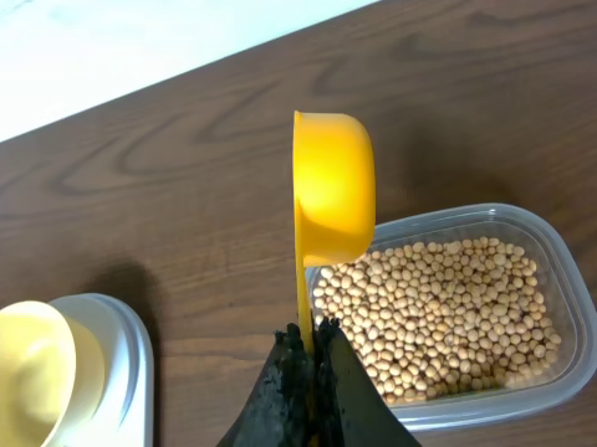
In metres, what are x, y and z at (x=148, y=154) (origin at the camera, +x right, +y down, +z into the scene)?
(-0.169, -0.078, 0.453)

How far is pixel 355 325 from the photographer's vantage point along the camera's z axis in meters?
0.252

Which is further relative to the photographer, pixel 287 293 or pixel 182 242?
pixel 182 242

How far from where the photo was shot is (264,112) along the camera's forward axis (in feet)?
1.405

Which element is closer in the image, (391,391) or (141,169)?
(391,391)

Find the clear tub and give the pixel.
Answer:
[571, 373]

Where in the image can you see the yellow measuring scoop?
[335,185]

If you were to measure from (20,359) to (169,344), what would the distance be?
0.119 metres

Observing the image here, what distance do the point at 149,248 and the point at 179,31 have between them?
23.9 centimetres

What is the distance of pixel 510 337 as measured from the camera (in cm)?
24.6

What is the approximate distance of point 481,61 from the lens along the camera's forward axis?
0.377 m

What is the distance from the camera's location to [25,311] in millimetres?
311

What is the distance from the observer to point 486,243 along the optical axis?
264mm

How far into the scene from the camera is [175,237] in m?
0.398

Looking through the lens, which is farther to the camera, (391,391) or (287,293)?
(287,293)

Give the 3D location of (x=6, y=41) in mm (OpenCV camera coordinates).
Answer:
(-306, -191, 419)

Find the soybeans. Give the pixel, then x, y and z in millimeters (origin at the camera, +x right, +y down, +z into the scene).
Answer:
(439, 317), at (90, 60, 256)

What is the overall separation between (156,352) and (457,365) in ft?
0.821

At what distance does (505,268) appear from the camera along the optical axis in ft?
0.852

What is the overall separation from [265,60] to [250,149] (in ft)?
0.392
